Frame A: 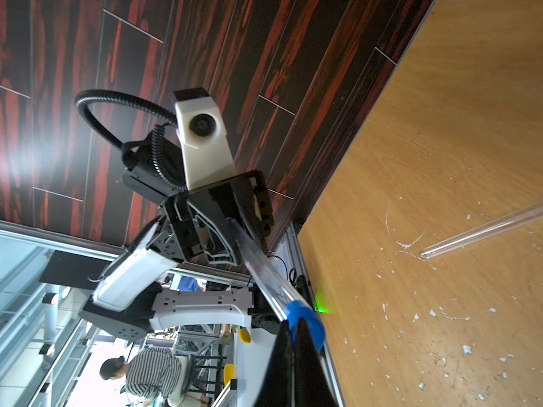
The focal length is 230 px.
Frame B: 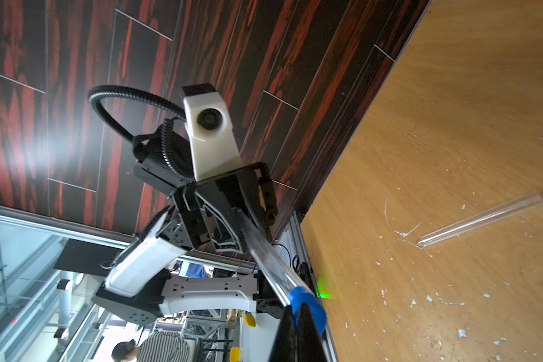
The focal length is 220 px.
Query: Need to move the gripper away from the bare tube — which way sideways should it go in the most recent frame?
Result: left
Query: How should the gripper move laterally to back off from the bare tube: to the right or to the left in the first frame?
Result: left
